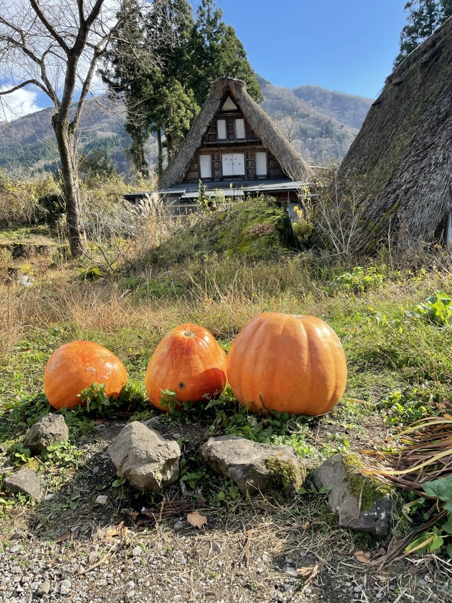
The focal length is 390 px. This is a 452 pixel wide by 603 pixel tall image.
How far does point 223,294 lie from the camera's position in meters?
6.12

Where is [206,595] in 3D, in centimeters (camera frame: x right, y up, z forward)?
(-8, -116, 155)

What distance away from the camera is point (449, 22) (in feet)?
34.8

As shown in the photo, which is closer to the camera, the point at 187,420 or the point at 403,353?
the point at 187,420

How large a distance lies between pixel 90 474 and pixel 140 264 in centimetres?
674

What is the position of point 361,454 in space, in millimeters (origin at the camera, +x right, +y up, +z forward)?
(714, -804, 2064)

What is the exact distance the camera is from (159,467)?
6.62 feet

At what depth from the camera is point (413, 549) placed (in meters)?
1.57

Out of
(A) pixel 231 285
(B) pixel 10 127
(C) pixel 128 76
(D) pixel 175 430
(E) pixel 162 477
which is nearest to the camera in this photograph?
(E) pixel 162 477

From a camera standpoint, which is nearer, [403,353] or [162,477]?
[162,477]

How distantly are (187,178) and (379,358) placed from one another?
2204 centimetres

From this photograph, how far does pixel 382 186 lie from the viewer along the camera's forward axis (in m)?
8.15

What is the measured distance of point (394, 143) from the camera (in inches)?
366

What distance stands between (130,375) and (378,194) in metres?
6.53

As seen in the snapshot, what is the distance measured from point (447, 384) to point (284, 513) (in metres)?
1.63

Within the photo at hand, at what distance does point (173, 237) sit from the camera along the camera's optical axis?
8898 mm

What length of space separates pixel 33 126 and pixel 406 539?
50.2 ft

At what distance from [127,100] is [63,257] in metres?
19.8

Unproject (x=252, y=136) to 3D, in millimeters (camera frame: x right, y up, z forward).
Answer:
(1596, 10024, 23906)

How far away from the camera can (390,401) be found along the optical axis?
2.76 metres

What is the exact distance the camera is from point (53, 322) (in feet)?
17.3

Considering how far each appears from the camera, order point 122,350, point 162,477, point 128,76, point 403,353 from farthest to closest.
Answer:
point 128,76 > point 122,350 > point 403,353 > point 162,477

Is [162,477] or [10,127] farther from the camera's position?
[10,127]
